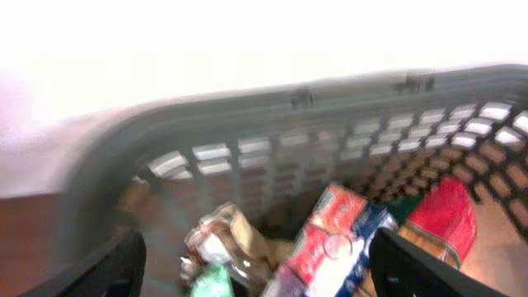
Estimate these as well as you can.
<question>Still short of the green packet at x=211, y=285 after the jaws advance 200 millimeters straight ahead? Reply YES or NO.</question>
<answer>NO</answer>
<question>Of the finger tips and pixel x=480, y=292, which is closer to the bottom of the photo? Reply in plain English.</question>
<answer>Pixel x=480, y=292 is nearer the bottom of the photo than the finger tips.</answer>
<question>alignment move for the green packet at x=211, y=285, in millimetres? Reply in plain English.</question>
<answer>57 millimeters to the left and 188 millimeters down, roughly.</answer>
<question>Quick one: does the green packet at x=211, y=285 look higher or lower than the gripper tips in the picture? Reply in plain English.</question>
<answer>In the picture, the green packet at x=211, y=285 appears lower than the gripper tips.</answer>
